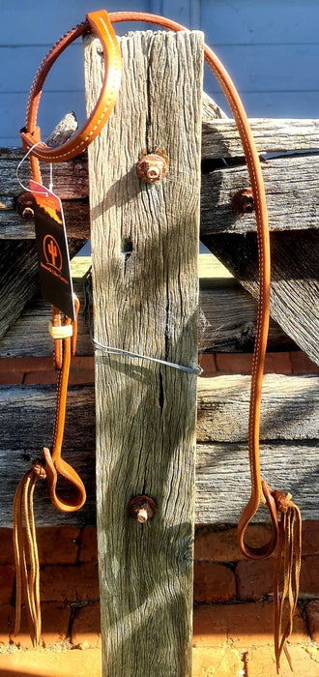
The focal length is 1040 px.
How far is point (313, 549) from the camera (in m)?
1.471
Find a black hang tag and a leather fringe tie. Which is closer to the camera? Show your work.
Black hang tag: at (52, 250), depth ≈ 90.8 cm
Leather fringe tie: at (285, 573), depth ≈ 106.1 cm
Depths: 90.8 < 106.1
Answer: black hang tag
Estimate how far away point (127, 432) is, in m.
1.010
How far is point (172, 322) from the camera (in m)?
0.970
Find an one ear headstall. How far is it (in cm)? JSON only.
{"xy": [53, 459], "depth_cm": 101.0}
